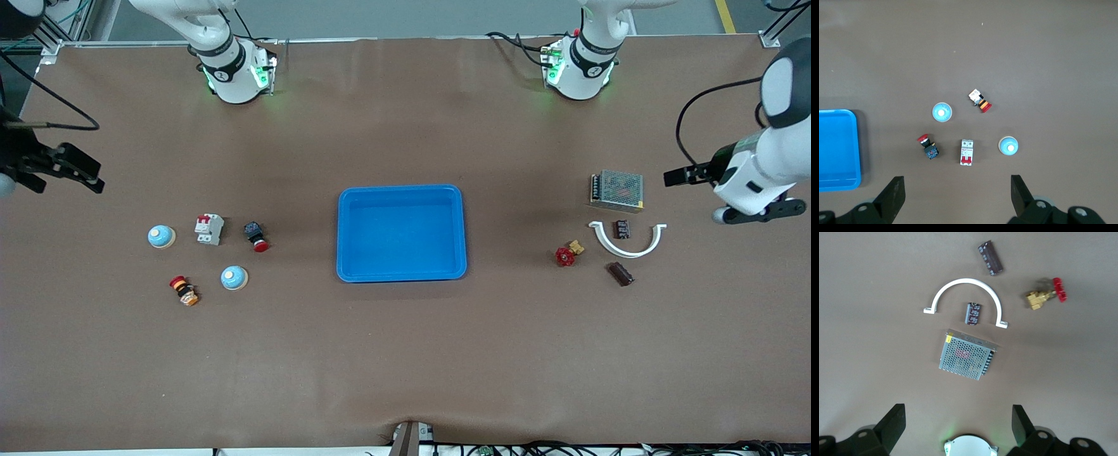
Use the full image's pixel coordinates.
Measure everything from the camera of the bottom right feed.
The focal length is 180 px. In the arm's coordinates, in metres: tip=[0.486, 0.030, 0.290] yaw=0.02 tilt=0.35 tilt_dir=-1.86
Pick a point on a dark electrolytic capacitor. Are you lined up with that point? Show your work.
Dark electrolytic capacitor: at (990, 258)
Spot straight below the gripper: (978, 320)
Gap right in the picture ≈ 0.024 m
Gap up in the picture ≈ 0.138 m
Picture right, in the arm's axes = (cos(yaw), sin(yaw)) = (cos(0.02), sin(0.02)) = (1.000, 0.020)
Picture up, in the arm's axes = (-sin(yaw), cos(yaw)) = (-0.020, 1.000)
Move = gap right × picture right + gap up × picture up = 0.024 × (1.000, 0.020) + 0.138 × (-0.020, 1.000) = (0.021, 0.138) m
New position = tip + move = (0.486, 0.030) + (0.021, 0.138) = (0.507, 0.168) m
Distance to move = √(0.021² + 0.138²) = 0.140 m
Lined up (within 0.02 m)? 0.140 ≥ 0.02, so no
